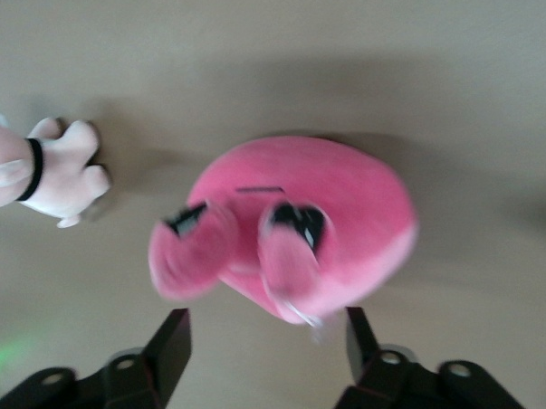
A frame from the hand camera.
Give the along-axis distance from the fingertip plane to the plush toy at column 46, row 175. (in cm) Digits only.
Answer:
23.3
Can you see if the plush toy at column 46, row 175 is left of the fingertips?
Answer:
Yes.
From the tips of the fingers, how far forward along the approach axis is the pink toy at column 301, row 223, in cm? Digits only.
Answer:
0.9
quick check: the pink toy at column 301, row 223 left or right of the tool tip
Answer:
right
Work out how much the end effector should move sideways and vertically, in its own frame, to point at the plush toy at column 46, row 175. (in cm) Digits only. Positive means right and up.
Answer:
(-25.9, 5.3)
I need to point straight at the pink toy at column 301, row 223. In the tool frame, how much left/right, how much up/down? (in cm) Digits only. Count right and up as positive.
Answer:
(1.6, 4.5)
